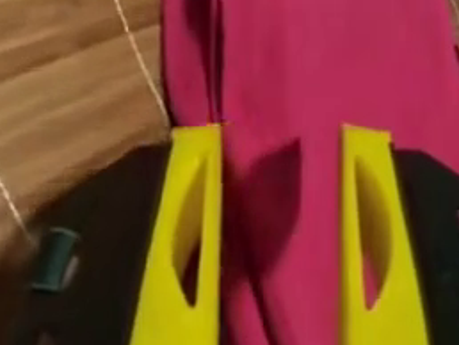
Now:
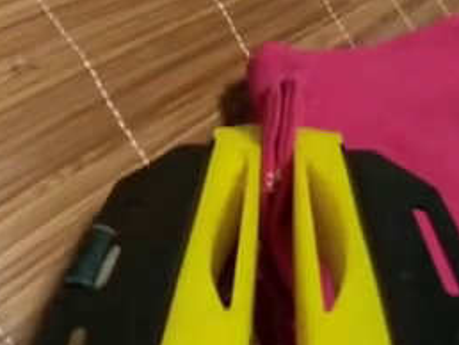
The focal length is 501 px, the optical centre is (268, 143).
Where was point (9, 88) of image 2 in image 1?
out of view
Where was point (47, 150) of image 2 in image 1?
out of view
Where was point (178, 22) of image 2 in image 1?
out of view
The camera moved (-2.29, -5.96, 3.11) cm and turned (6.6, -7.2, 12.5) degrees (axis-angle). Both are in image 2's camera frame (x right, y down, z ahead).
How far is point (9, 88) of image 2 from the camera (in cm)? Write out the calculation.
Same point in image 1: out of view, so can't triangulate
Depth by eye ~ 16.8 cm
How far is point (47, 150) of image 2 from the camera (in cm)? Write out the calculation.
Same point in image 1: out of view, so can't triangulate
Depth by eye ~ 16.8 cm
